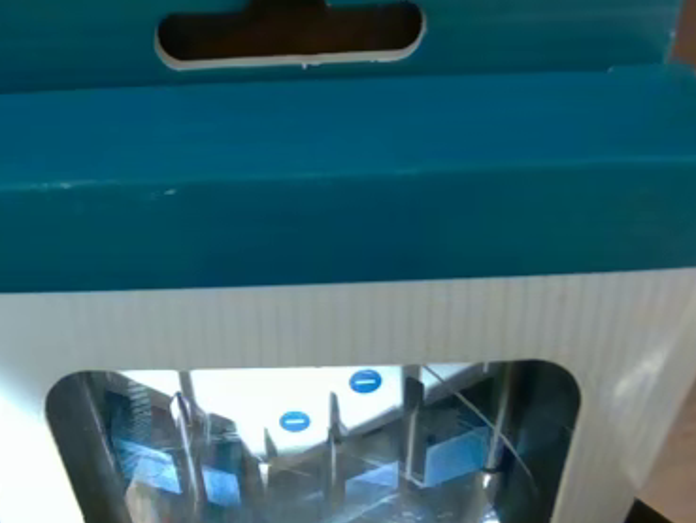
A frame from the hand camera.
true distance the spot at (506, 414) to the box at (302, 284) (mm): 32
sensor-to-spot at (14, 308) distance (mm): 47
the spot at (112, 514) z-depth (mm): 66
the spot at (102, 469) range from camera (mm): 63
the box at (302, 284) range from camera (mm): 47
3D distance between the spot at (102, 469) and the spot at (112, 514) (mm): 7
the spot at (506, 414) z-depth (mm): 66
d(the spot at (551, 397), the spot at (670, 348)) (mm): 11
